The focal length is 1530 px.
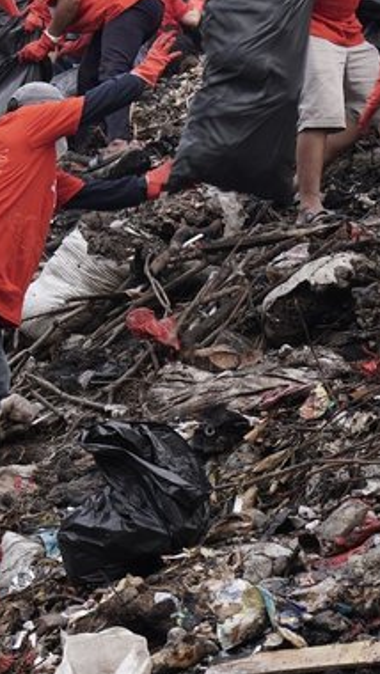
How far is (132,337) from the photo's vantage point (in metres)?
7.30

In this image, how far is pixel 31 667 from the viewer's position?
193 inches

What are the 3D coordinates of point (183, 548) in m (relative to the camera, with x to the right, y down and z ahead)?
(-0.02, 0.72, 5.27)

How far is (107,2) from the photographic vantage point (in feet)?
29.4

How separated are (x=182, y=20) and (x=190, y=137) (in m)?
3.60

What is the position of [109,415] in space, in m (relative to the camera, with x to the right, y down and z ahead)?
(-0.35, 0.34, 6.60)

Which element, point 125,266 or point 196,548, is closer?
point 196,548

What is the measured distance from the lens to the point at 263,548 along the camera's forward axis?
506 cm

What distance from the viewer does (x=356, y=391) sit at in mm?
5860

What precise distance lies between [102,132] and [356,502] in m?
5.77

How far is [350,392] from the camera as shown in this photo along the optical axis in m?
5.88

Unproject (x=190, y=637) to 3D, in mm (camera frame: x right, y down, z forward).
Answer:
(3, 899, 4612)

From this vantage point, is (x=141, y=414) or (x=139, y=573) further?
(x=141, y=414)

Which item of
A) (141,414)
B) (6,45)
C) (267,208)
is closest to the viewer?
(141,414)

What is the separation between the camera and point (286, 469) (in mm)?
5409

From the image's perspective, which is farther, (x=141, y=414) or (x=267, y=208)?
(x=267, y=208)

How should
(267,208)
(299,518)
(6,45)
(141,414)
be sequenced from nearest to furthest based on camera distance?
1. (299,518)
2. (141,414)
3. (267,208)
4. (6,45)

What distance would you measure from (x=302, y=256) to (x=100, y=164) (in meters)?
2.54

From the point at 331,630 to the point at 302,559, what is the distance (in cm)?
54

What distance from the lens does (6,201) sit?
19.6 ft

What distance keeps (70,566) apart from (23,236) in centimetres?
146

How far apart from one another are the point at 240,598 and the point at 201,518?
2.00 ft

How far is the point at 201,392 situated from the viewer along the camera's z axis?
6.34m
